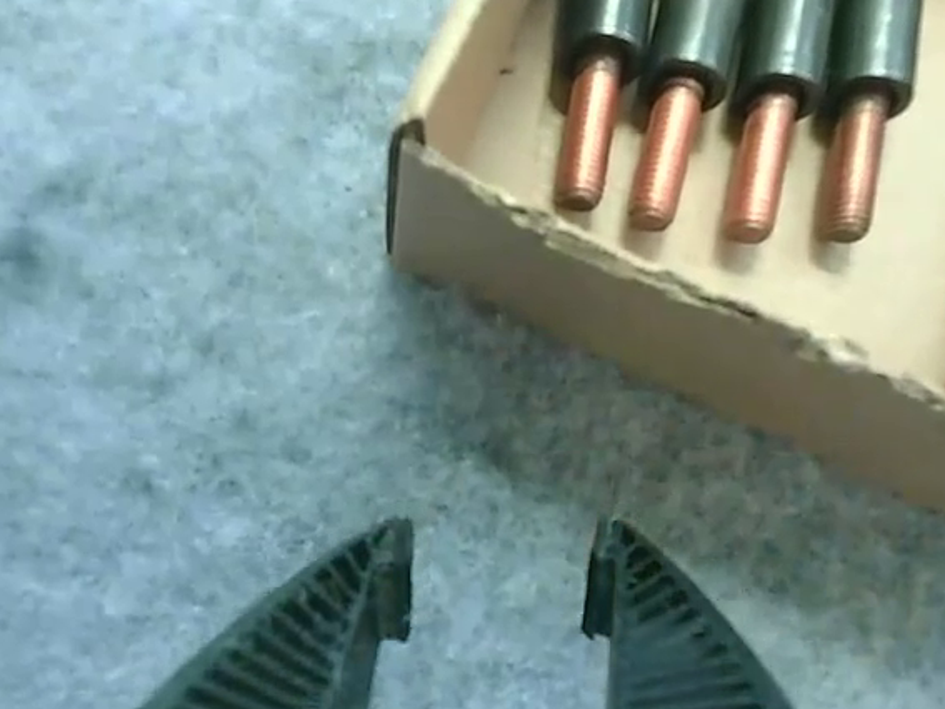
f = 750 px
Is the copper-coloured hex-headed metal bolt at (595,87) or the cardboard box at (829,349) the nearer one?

cardboard box

